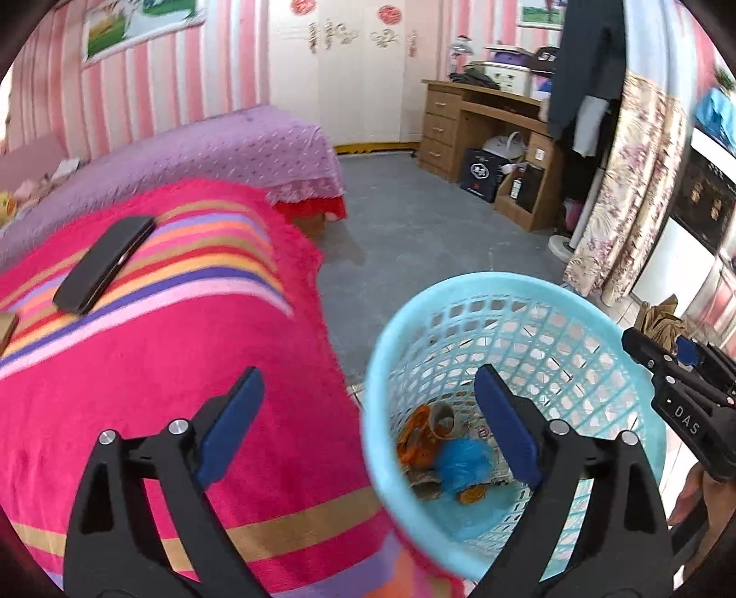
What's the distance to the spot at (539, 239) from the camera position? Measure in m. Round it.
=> 1.33 m
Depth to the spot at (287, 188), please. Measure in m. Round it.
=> 0.92 m
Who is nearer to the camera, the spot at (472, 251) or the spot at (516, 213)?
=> The spot at (472, 251)
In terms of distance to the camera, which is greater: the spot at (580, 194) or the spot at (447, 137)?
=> The spot at (447, 137)
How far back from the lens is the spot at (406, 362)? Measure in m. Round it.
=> 0.21 m
